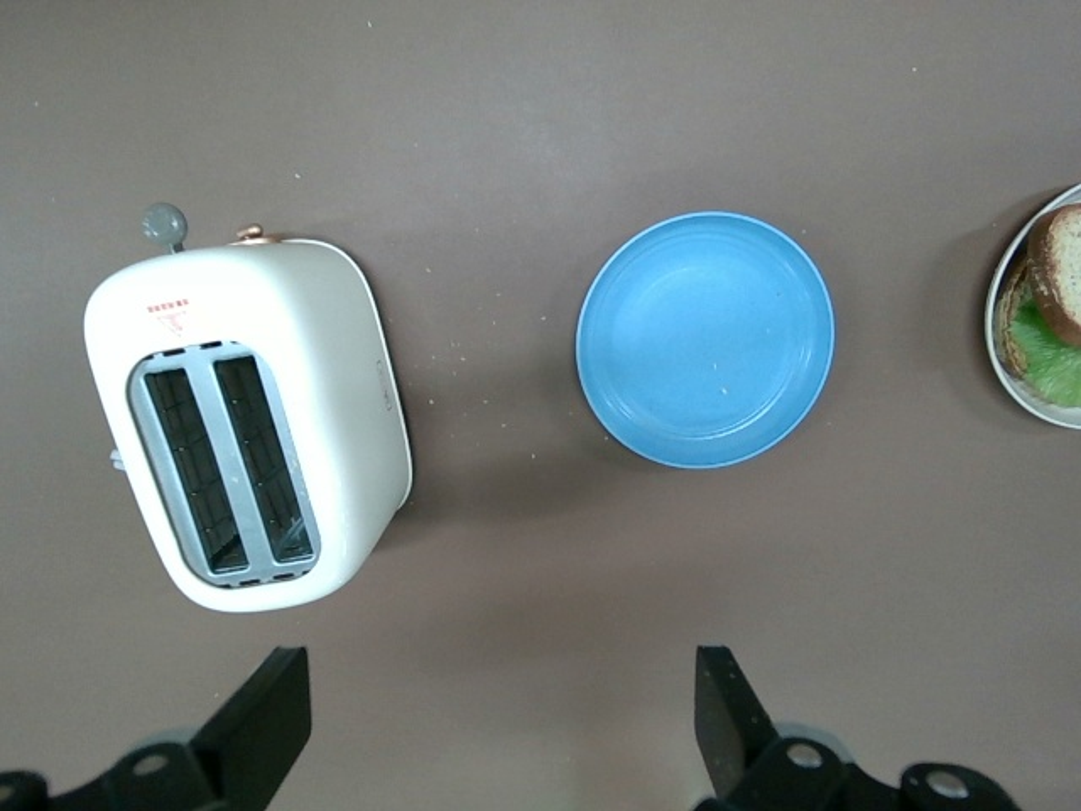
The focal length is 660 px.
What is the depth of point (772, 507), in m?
0.562
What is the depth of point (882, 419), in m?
0.542
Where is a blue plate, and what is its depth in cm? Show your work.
Location: (705, 340)
Endpoints: (576, 340), (835, 340)
Size in pixels = 835 - 576 = 259 px
True size: about 19.9 cm
Distance = focal length * true size / size in pixels = 660 * 19.9 / 259 = 50.7 cm
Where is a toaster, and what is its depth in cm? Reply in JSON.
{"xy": [250, 443], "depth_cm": 40.1}
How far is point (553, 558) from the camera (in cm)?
57.6
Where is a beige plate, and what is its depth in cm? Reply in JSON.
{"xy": [997, 340], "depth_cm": 51.0}
